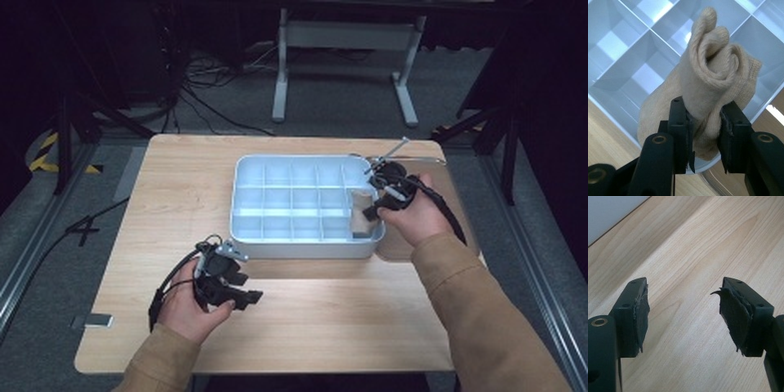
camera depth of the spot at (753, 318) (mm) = 79
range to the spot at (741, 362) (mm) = 165
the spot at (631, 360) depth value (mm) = 141
